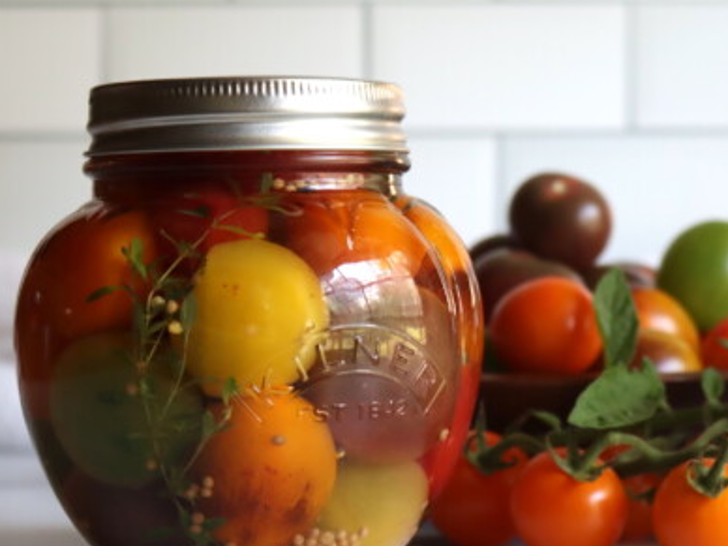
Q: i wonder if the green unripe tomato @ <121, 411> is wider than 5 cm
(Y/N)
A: N
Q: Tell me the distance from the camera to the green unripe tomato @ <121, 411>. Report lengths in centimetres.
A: About 52.0 cm
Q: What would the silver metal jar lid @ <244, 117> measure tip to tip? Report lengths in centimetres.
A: About 7.2 cm
